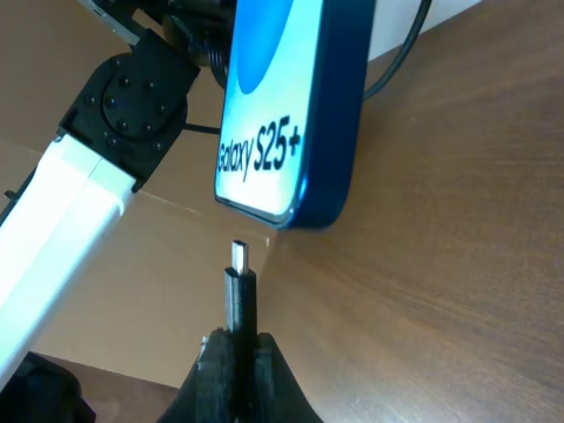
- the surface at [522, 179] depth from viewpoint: 0.385 m
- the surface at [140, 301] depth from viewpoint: 0.846 m
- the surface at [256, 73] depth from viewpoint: 0.083 m
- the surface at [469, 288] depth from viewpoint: 0.392 m
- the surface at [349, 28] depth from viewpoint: 0.053 m
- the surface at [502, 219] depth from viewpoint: 0.389 m
